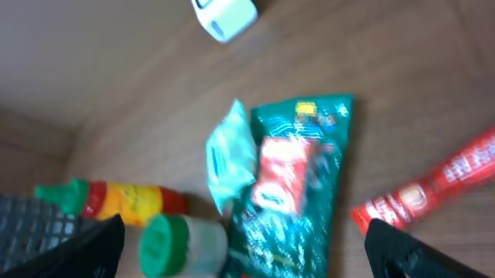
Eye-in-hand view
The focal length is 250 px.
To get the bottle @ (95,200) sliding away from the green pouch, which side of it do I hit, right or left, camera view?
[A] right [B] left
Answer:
[A] right
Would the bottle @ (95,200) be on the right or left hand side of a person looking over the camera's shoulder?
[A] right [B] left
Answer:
[B] left
